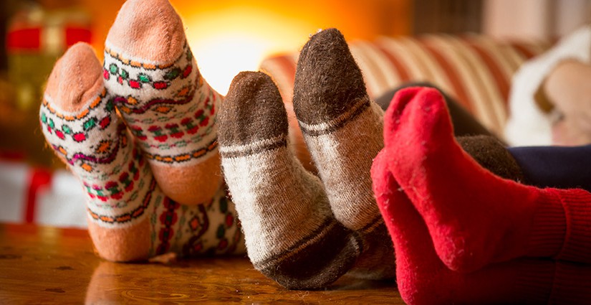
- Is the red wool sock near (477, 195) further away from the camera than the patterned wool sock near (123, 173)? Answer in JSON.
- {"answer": false}
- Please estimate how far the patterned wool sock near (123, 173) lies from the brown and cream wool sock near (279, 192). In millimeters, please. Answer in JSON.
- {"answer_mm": 243}
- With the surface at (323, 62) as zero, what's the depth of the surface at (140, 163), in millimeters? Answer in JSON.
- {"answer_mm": 214}
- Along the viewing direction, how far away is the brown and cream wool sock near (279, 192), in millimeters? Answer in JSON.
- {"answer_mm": 1029}
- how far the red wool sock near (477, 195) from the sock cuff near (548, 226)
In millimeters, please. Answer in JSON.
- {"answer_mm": 86}
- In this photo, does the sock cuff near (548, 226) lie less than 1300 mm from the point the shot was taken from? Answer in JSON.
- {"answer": true}
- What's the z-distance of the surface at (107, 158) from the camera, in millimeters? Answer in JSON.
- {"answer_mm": 1159}
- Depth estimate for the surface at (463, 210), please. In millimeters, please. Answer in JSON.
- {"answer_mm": 900}
